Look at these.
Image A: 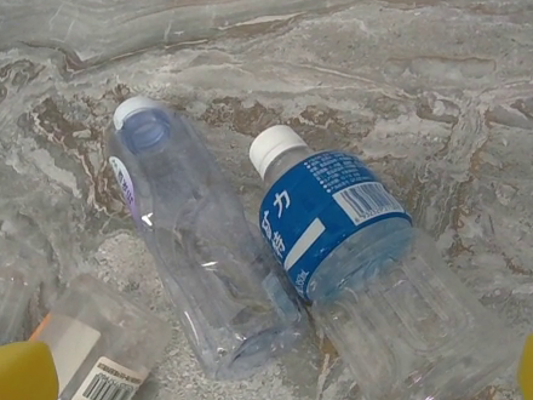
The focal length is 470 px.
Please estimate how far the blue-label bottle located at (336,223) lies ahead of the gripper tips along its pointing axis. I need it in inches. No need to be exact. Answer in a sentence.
It's 4 inches.

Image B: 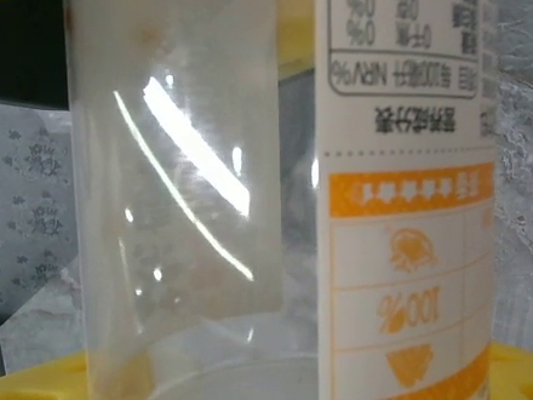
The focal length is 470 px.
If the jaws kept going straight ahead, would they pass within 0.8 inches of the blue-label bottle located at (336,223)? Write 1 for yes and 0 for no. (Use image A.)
0

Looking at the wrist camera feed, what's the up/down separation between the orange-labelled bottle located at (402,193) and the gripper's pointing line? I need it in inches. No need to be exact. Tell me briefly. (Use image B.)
Roughly 2 inches up.

